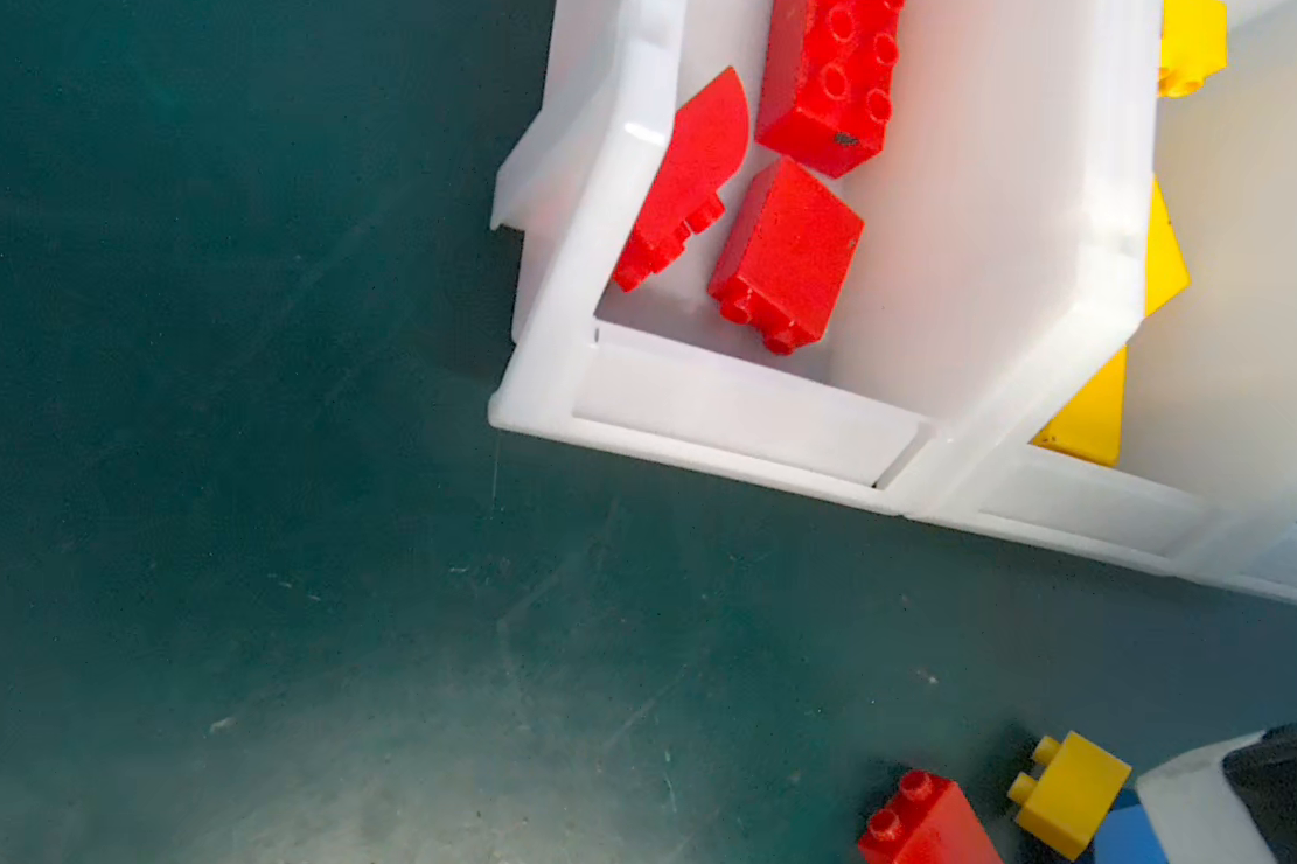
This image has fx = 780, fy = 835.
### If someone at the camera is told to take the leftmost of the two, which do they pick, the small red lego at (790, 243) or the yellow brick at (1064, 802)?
the small red lego

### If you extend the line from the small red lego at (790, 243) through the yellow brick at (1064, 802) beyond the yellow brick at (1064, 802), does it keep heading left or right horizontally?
right

